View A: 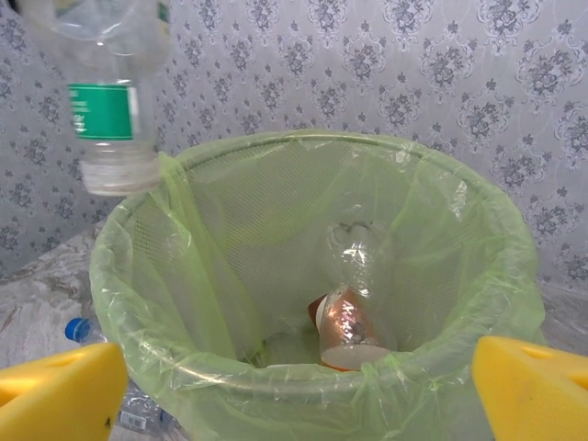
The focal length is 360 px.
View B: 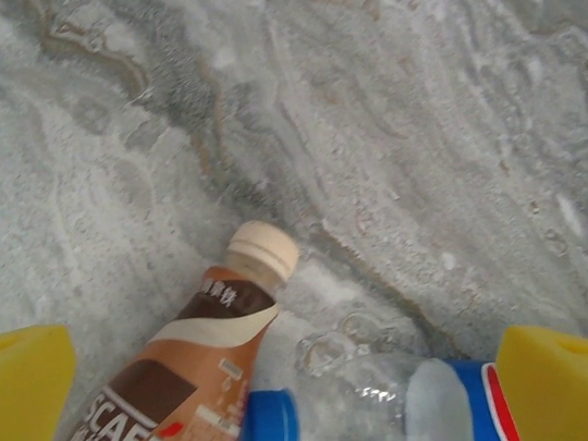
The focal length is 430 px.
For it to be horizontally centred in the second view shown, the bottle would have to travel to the right.
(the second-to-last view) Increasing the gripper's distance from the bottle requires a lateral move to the right.
